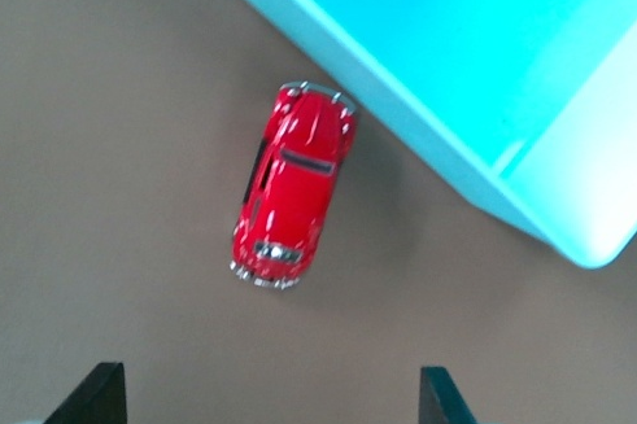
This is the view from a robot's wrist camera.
What planar move lines the claw up with the turquoise blue box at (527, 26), no forward motion?
Answer: Approximately 0.143 m right and 0.144 m up.
In which direction and by how much should the end effector translate sideways to align with the glossy red beetle toy?
Answer: Looks like 0.007 m left.
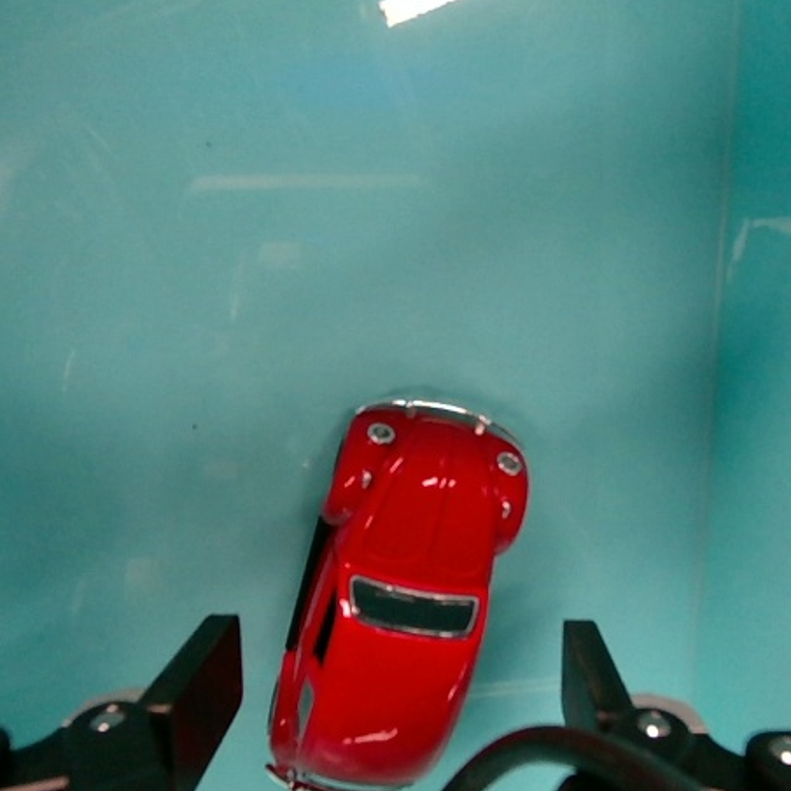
What planar move lines the claw up with the glossy red beetle toy, no forward motion?
Answer: Approximately 0.006 m right and 0.040 m up.
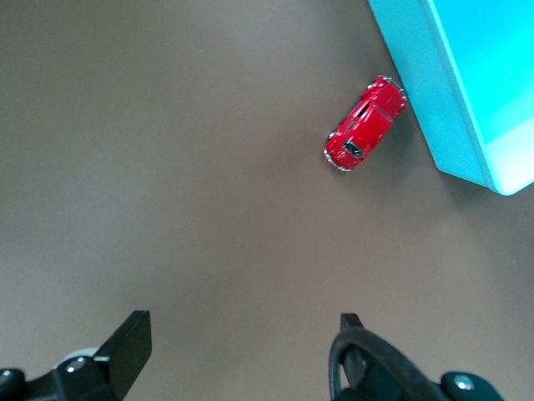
What planar move lines the claw up with the turquoise blue box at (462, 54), no forward motion?
Answer: Approximately 0.223 m right and 0.197 m up.
